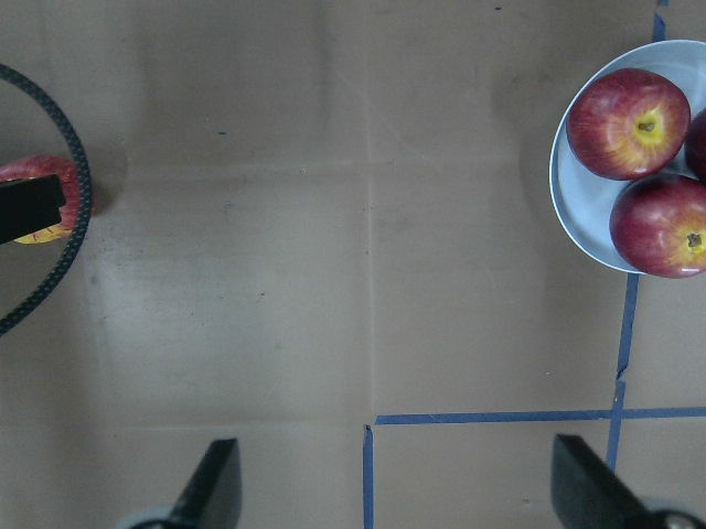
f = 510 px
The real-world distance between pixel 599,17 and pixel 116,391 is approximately 526 millimetres.
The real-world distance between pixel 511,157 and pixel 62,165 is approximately 358 millimetres.
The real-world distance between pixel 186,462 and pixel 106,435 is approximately 81 millimetres.
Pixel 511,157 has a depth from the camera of 426 millimetres.
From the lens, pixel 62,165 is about 395 millimetres away.
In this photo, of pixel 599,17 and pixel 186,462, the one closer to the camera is pixel 599,17.
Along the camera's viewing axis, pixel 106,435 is 492 millimetres out.
